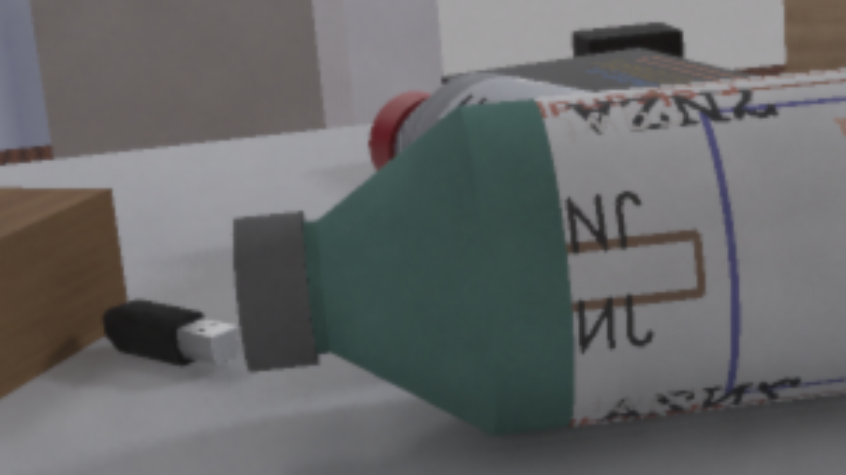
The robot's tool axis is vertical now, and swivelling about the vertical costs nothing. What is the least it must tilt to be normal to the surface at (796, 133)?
38°.
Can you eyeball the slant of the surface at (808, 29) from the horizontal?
90°.
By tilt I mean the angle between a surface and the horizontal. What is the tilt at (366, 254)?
64°.
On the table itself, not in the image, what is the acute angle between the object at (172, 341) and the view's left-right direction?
41°.
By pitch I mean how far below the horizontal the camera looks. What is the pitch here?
15°.
